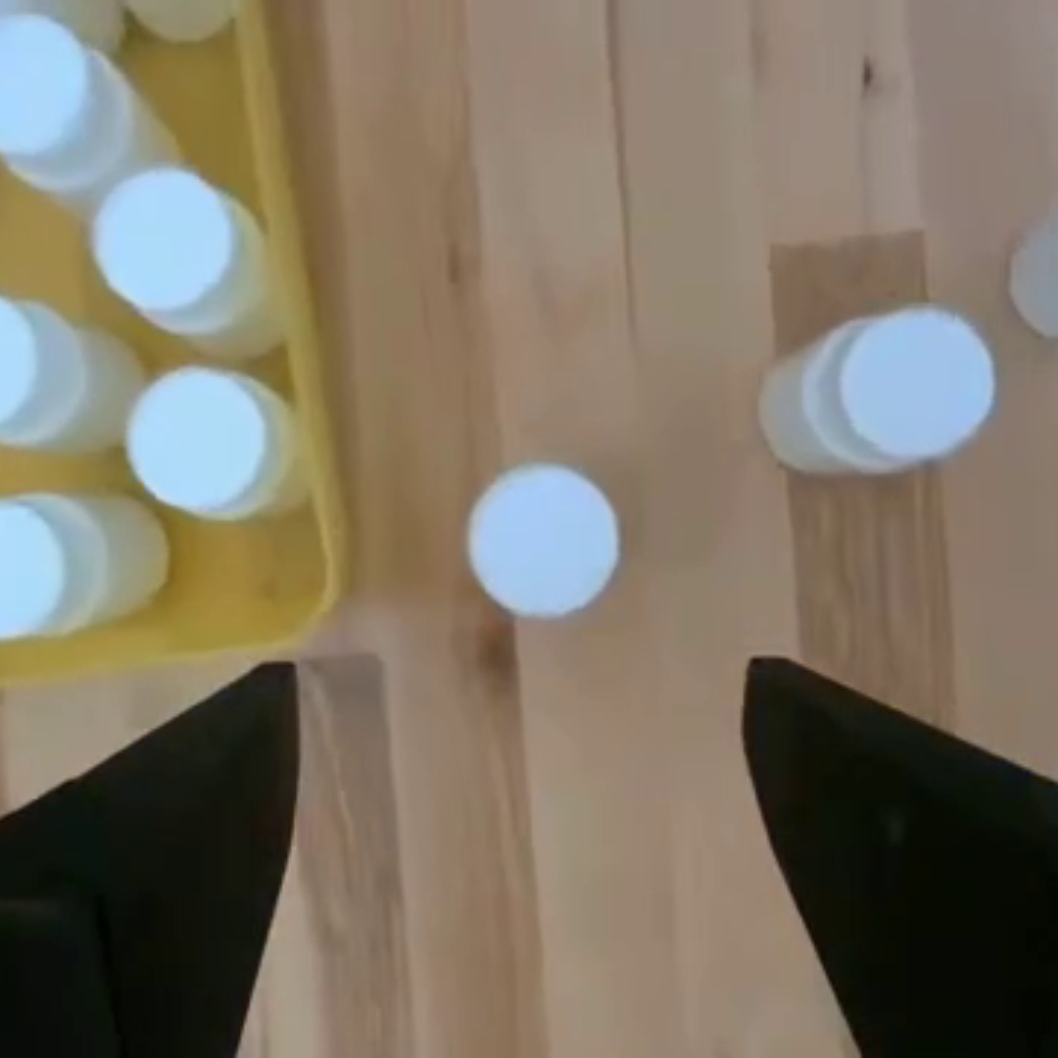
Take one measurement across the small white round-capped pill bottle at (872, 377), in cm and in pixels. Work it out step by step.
Physical span ≈ 3.7 cm
Edge pixels: (859, 318), (894, 470)
Span in the image = sqrt((894 - 859)^2 + (470 - 318)^2) = 156 px
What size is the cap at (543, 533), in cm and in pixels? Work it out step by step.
Physical span ≈ 3.6 cm
Edge pixels: (543, 465), (543, 615)
Span in the image = 615 - 465 = 150 px
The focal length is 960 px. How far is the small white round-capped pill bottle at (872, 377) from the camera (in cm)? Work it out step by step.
Distance from the camera = focal length * physical span / span in the image = 960 * 3.7 / 156 = 22.8 cm
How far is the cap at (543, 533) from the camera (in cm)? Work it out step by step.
Distance from the camera = focal length * physical span / span in the image = 960 * 3.6 / 150 = 23.0 cm
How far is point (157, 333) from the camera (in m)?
0.308
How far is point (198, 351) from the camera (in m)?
0.307
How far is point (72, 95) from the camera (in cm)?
23.6
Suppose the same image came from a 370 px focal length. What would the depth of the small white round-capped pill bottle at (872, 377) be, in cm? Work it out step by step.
Distance from the camera = focal length * physical span / span in the image = 370 * 3.7 / 156 = 8.8 cm
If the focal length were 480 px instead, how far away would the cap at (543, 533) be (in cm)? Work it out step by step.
Distance from the camera = focal length * physical span / span in the image = 480 * 3.6 / 150 = 11.5 cm
